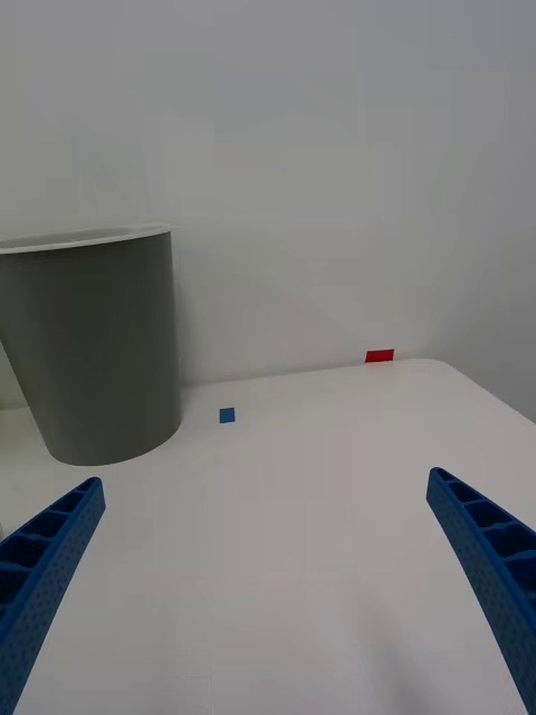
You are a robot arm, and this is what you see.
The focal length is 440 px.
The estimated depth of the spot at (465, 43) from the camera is 51.9 centimeters.
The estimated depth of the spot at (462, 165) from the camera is 57.7 centimeters.
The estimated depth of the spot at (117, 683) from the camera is 25.0 centimeters.
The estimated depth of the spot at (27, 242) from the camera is 50.3 centimeters.
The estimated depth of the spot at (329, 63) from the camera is 50.7 centimeters.
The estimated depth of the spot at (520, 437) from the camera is 46.1 centimeters.
